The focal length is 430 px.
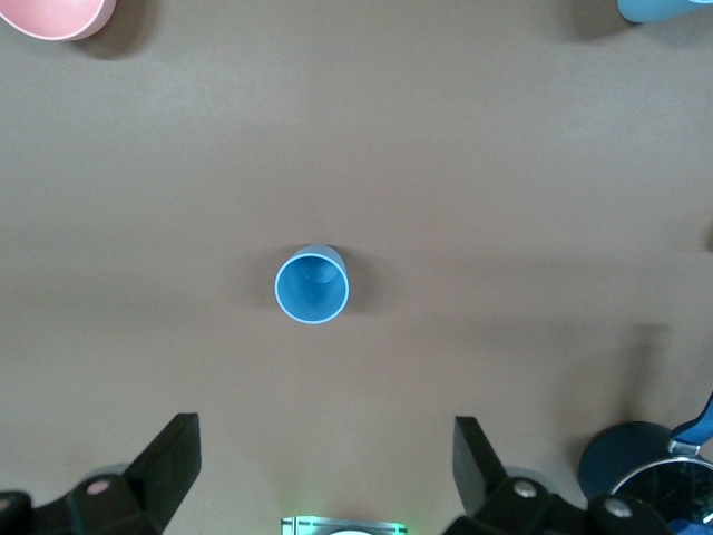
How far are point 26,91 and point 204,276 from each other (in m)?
0.301

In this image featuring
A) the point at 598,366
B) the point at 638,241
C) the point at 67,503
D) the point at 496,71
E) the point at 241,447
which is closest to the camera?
the point at 67,503

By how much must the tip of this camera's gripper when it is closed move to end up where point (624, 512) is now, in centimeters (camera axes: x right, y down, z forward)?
(6.8, -0.7, -7.1)

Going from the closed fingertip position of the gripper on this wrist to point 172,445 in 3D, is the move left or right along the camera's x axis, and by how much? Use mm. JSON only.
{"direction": "left", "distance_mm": 45}

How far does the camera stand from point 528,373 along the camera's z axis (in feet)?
1.957

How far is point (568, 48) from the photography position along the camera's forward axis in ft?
1.587

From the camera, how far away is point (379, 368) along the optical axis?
60.0 cm

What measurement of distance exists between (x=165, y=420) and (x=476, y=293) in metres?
0.485

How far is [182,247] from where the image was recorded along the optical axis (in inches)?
22.05

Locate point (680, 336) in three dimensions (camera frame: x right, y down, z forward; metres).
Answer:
(0.433, 0.090, 0.575)

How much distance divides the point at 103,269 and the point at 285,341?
0.261m

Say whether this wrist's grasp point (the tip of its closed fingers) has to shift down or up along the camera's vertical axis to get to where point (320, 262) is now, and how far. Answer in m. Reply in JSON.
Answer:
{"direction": "up", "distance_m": 0.068}

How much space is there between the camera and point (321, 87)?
0.502 meters

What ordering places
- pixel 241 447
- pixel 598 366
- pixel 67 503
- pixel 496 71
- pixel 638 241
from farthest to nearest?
pixel 241 447 > pixel 598 366 > pixel 638 241 > pixel 496 71 > pixel 67 503

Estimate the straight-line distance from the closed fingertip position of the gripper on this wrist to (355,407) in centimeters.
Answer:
47.5

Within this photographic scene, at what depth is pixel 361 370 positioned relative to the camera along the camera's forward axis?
1.975ft

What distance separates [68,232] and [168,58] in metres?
0.260

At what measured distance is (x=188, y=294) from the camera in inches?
22.74

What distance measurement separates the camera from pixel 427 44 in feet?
1.596

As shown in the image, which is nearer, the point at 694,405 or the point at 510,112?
the point at 510,112

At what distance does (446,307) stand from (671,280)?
293mm

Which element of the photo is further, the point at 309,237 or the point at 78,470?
the point at 78,470

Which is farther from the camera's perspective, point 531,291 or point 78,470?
point 78,470

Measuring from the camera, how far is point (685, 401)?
602mm

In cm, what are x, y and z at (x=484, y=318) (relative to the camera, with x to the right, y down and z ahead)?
(16.6, 6.5, 57.5)

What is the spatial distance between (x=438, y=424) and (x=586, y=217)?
34.5 cm

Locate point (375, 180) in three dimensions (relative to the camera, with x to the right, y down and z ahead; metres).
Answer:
(0.020, -0.109, 0.530)
